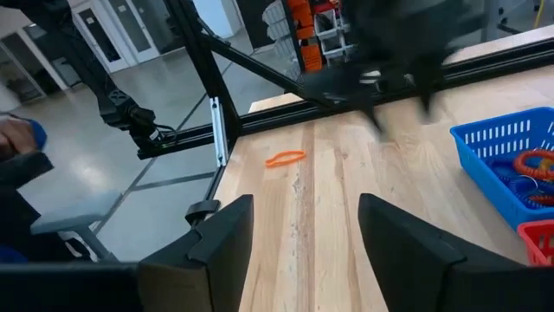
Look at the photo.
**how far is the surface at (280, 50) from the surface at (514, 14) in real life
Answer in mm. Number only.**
2297

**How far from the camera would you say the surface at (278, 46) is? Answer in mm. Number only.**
2604

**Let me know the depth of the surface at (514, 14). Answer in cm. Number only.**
269

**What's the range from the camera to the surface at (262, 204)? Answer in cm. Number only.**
45

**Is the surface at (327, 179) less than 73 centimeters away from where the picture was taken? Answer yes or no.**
yes

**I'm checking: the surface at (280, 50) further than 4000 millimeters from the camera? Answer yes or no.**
no

